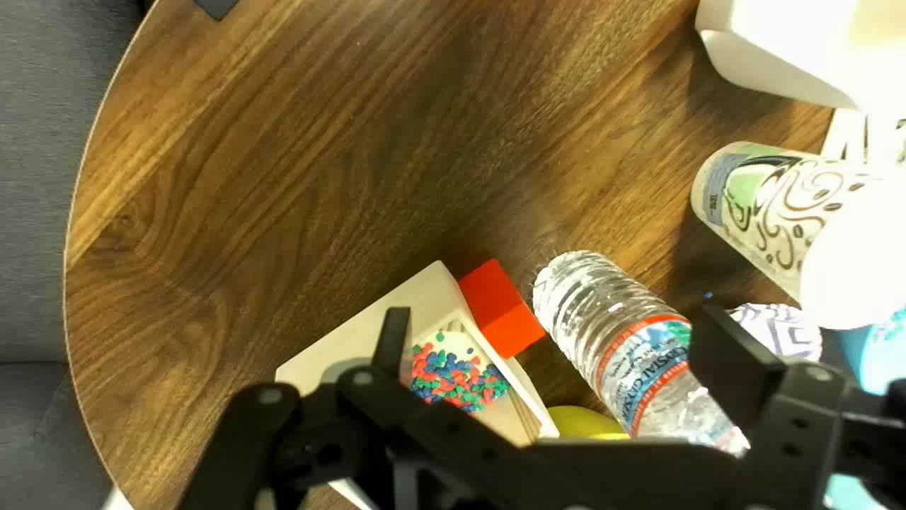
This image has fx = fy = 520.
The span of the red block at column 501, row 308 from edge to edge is 3.0 cm.
